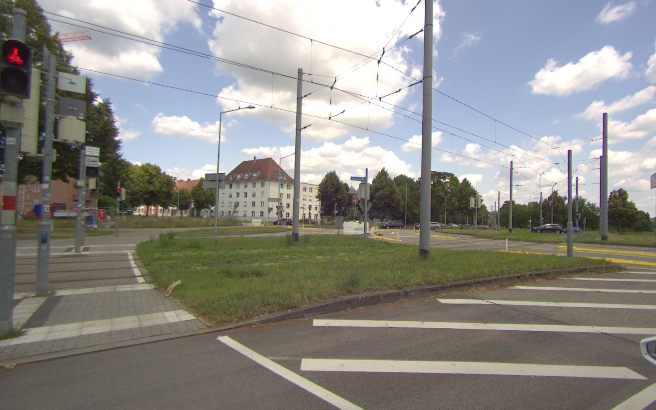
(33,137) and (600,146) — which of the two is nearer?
(33,137)

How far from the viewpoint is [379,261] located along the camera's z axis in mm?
9055

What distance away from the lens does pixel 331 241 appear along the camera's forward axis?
58.9ft

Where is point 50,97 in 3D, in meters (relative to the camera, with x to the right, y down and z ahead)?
(-4.98, -1.88, 5.98)

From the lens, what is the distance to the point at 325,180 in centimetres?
7436

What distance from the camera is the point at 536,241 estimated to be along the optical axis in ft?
66.3

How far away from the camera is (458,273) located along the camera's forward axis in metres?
7.00

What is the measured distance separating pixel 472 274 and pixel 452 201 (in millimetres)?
71778

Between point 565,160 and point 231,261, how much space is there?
11174 mm

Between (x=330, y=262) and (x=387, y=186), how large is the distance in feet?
203

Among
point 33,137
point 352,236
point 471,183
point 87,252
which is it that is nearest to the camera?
point 33,137

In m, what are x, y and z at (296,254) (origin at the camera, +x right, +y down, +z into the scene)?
(-1.15, 1.55, 11.45)

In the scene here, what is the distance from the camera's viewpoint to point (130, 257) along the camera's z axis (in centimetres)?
1021

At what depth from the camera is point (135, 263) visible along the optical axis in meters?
8.99

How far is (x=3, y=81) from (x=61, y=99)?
3.12m

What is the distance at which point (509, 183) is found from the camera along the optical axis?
4249 cm

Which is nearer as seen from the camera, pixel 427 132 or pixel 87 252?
pixel 427 132

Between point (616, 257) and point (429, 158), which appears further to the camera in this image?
point (616, 257)

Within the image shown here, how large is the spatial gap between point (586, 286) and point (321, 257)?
6865mm

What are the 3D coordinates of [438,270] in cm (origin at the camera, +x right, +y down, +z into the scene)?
(234, 130, 729)

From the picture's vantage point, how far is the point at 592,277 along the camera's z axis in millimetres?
8236

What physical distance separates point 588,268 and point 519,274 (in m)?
3.32

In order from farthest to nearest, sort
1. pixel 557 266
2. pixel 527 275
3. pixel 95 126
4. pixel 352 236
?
1. pixel 95 126
2. pixel 352 236
3. pixel 557 266
4. pixel 527 275
